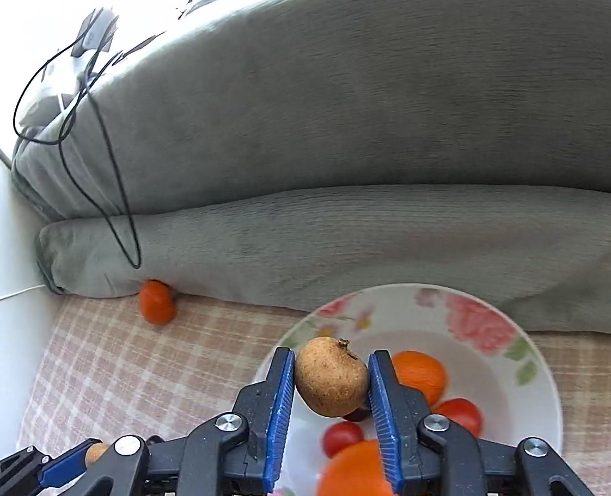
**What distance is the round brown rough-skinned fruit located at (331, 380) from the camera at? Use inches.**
I'd estimate 4.2 in.

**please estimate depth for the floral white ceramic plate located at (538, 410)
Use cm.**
12.6 cm, roughly.

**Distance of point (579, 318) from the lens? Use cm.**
The camera is 15.2 cm from point (579, 318).

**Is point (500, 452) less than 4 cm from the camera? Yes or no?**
no

